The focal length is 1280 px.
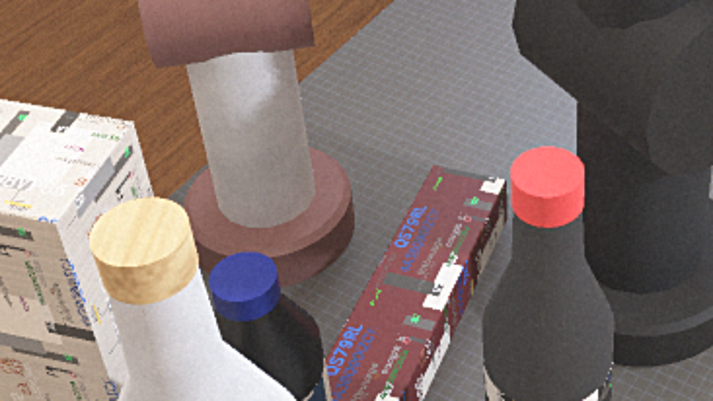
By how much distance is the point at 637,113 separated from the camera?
590mm

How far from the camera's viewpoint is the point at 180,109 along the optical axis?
2254 mm

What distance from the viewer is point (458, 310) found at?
758 millimetres

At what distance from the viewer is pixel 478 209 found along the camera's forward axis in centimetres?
78.1

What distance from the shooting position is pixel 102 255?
40.7 centimetres

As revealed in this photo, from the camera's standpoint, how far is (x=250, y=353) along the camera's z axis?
0.60m

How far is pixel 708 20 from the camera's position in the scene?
568 mm
